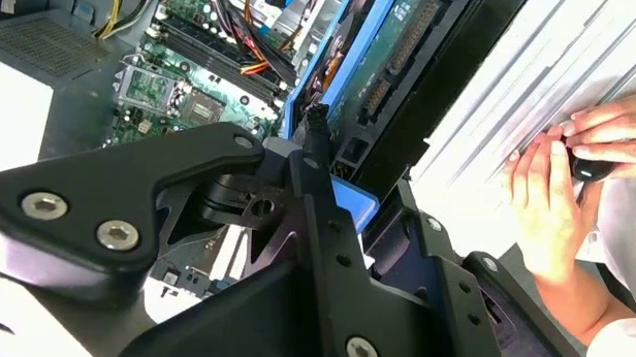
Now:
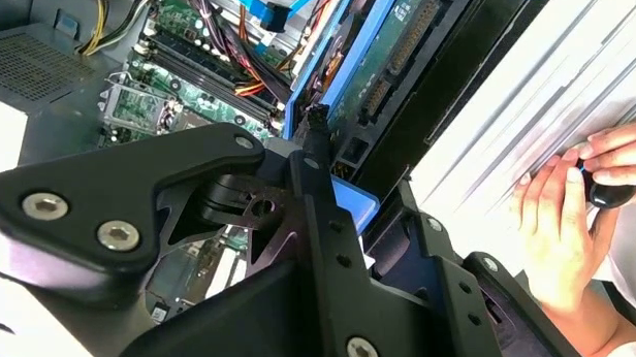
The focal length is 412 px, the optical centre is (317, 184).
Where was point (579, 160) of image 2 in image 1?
[563, 136]
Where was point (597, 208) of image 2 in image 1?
[582, 181]
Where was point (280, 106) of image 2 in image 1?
[282, 86]
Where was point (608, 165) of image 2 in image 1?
[587, 141]
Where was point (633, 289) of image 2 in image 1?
[620, 264]
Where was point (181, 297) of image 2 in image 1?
[190, 266]
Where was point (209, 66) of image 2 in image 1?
[216, 48]
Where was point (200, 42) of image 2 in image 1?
[208, 26]
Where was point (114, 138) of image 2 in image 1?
[127, 118]
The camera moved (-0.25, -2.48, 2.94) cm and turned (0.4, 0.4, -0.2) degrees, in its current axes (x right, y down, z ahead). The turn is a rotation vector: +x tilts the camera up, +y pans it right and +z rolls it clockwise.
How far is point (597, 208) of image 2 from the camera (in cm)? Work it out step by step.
Match in image 1: (582, 181)
Lens distortion: small
With the camera's turn undone = (582, 181) rotated by (-0.4, -0.4, 0.2) degrees = (578, 185)
Parallax in y = 185 - 208 = -23 px
Pixels from centre = 185 - 184 = 1 px
Depth = (focal length * move down - pixels from centre * move ahead) / parallax = (412 * (-2.48) - 1 * 2.94) / (-23) = (-1021.76 - 2.94) / (-23) = -1024.7 / (-23) = 44.6 cm
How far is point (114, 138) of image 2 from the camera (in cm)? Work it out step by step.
Match in image 1: (127, 118)
Lens distortion: small
With the camera's turn undone = (127, 118) rotated by (-0.4, -0.4, 0.2) degrees = (124, 120)
Parallax in y = 120 - 138 = -18 px
Pixels from centre = 120 - 184 = -64 px
Depth = (focal length * move down - pixels from centre * move ahead) / parallax = (412 * (-2.48) - (-64) * 2.94) / (-18) = (-1021.76 - (-188.16)) / (-18) = -833.6 / (-18) = 46.3 cm
